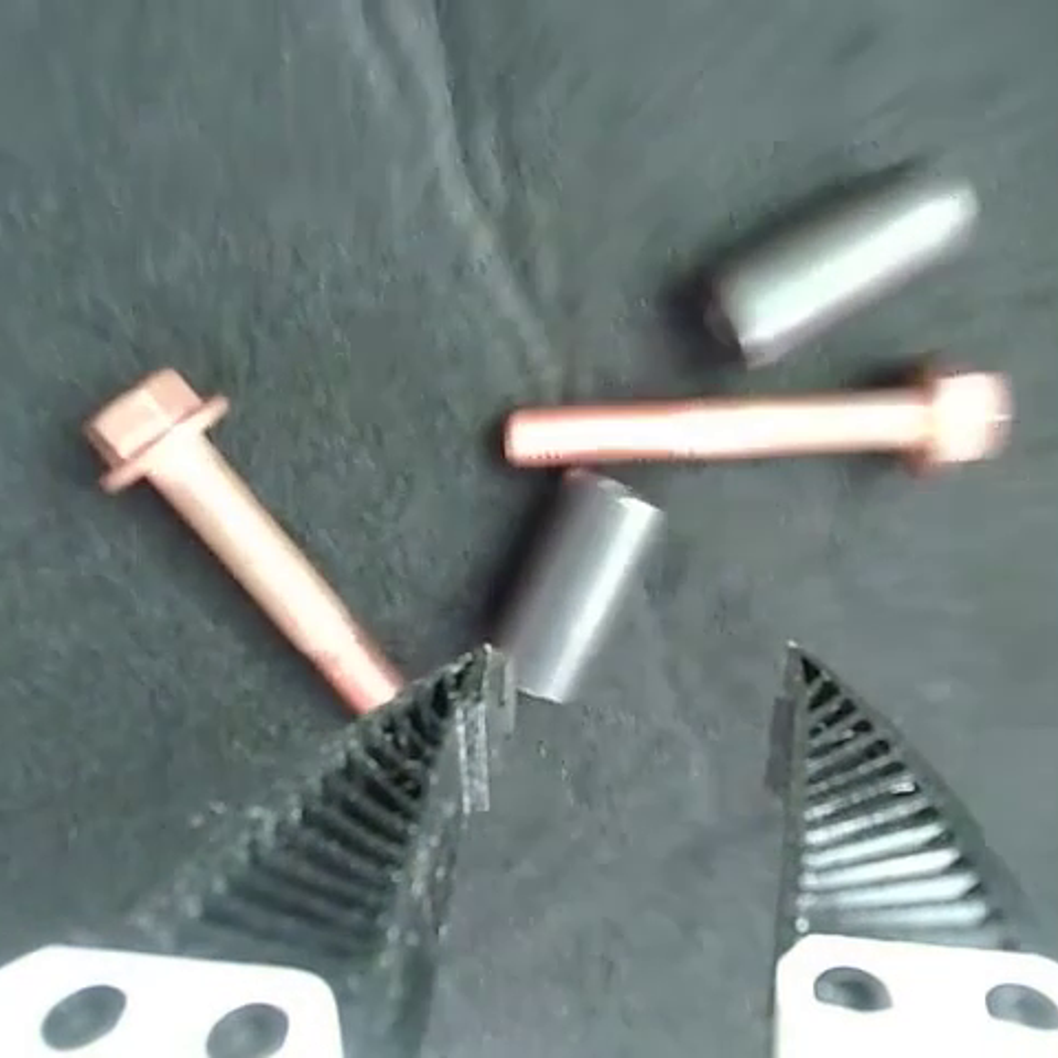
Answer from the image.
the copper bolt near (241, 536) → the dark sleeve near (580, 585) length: 59 millimetres
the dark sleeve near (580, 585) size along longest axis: 42 millimetres
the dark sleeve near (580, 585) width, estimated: 19 millimetres
